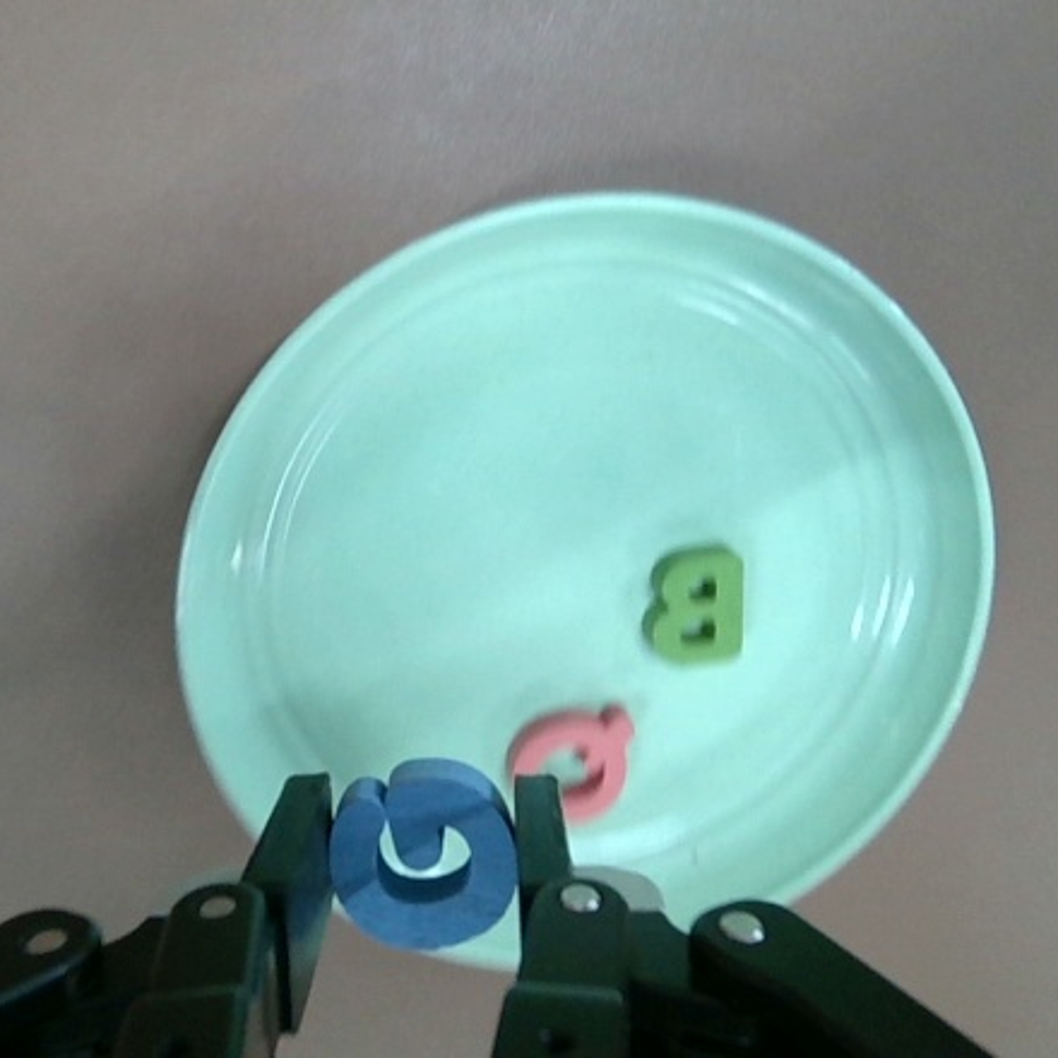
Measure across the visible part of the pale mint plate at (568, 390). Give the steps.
Actual size ≈ 19.2 cm
Opposite edges: (213, 458), (983, 627)
Size in the image = √((983 − 213)² + (627 − 458)²) = 788 px
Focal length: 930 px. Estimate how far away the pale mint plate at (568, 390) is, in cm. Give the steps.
Distance = focal length × actual size / size in the image = 930 × 19.2 / 788 = 22.7 cm
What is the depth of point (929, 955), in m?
0.294
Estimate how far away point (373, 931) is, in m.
0.153
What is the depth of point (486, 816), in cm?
15.1
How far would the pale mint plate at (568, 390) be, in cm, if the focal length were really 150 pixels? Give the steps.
Distance = focal length × actual size / size in the image = 150 × 19.2 / 788 = 3.7 cm
